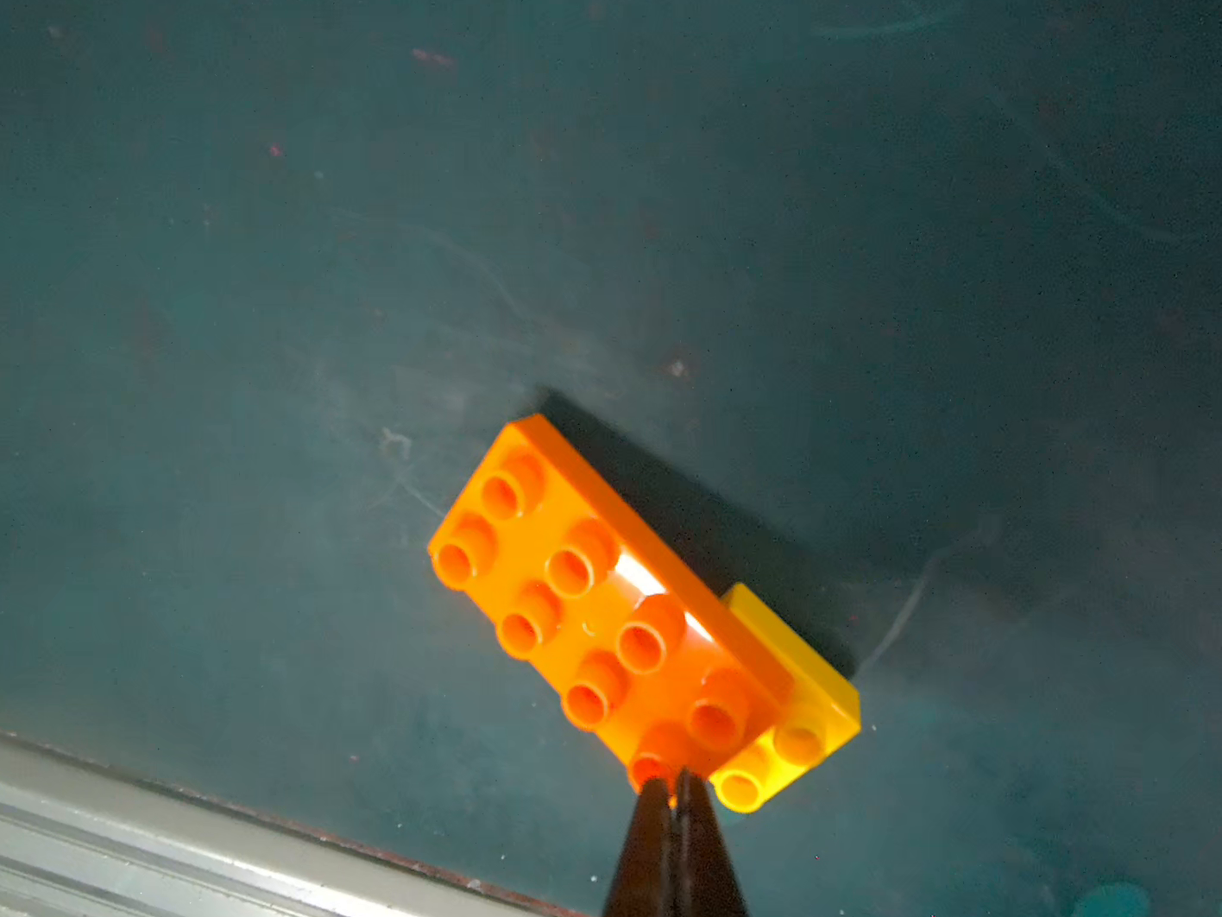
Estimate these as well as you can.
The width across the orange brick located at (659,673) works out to 31 mm.
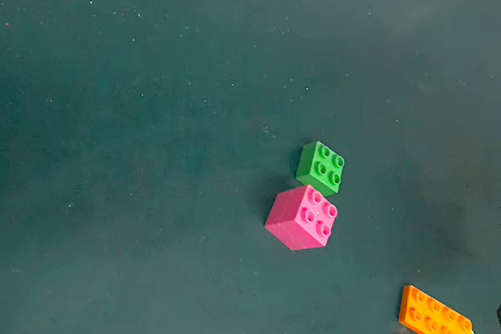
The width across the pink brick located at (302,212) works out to 45 mm.
